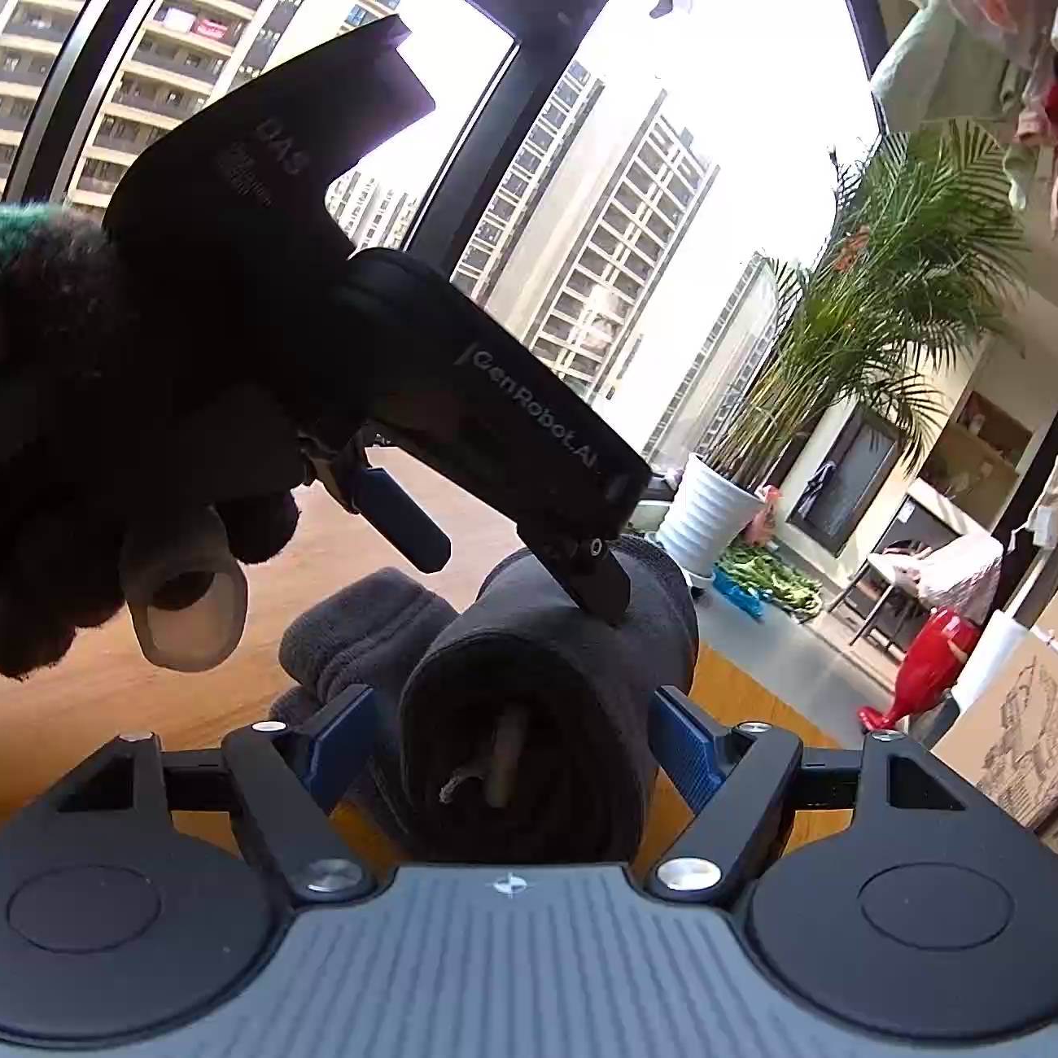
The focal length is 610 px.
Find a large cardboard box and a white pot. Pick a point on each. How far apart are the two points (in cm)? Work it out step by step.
Large cardboard box: pixel (1017, 732), depth ~ 49.9 cm
White pot: pixel (710, 512), depth ~ 193.8 cm
Difference in the image plane ~ 35.4 cm
Depth difference = 193.8 - 49.9 = 143.9 cm
Straight-line distance = sqrt(difference in the image plane**2 + depth difference**2) = sqrt(35.4**2 + 143.9**2) = 148.2 cm
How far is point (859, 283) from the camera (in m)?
1.67
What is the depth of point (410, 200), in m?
0.94
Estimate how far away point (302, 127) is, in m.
0.10
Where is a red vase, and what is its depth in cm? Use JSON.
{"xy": [945, 640], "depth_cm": 158.3}
